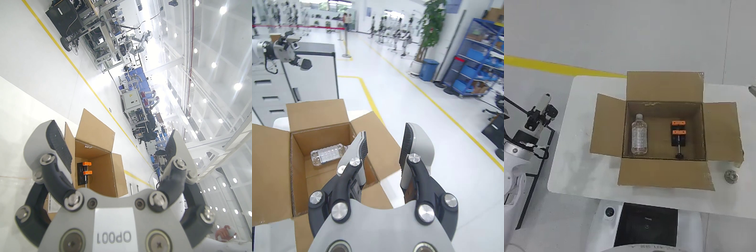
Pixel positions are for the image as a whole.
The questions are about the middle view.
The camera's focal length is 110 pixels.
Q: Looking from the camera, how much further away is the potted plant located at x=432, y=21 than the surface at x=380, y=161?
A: around 196.5 cm
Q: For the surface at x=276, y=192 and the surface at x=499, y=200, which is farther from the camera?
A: the surface at x=499, y=200
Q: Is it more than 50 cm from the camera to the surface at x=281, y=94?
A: yes
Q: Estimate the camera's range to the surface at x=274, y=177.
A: around 31.4 cm
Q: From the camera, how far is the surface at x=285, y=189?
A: around 30.9 cm
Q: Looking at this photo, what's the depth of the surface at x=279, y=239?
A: around 33.6 cm
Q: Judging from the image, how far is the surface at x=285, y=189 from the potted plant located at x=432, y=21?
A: around 344.9 cm
